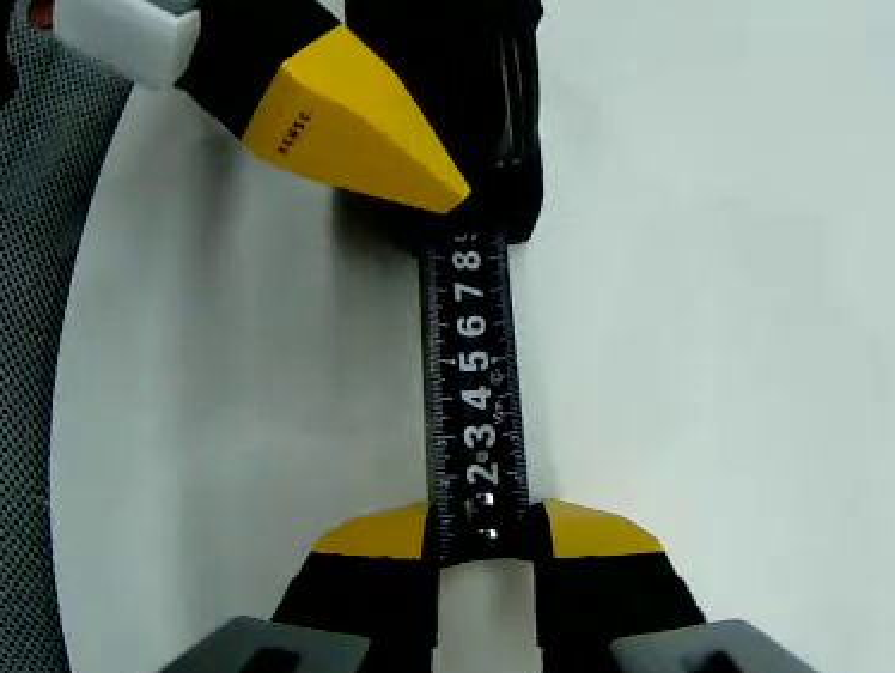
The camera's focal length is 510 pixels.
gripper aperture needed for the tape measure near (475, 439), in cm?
2.2

